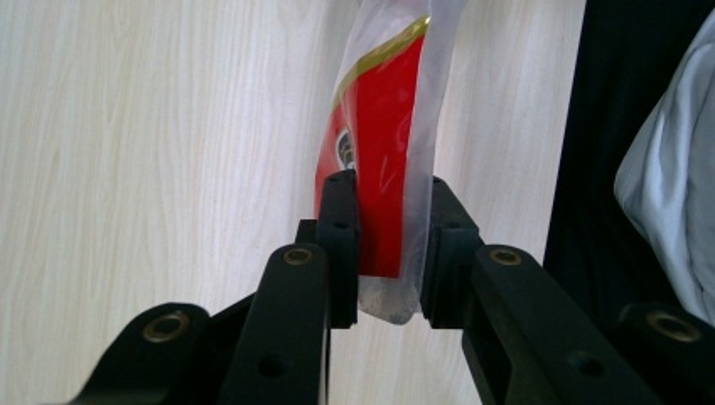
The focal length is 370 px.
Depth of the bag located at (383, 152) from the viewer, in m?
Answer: Around 0.086 meters
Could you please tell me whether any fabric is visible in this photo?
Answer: Yes, there is some fabric on the right side of the photo.
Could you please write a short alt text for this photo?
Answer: A black two-fingered gripper holds a clear plastic package with a red and gold design above a pale wood-grain surface.
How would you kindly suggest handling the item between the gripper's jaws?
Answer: Grip it gently to avoid tearing the plastic.
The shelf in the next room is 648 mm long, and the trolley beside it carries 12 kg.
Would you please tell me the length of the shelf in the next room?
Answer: 648 mm
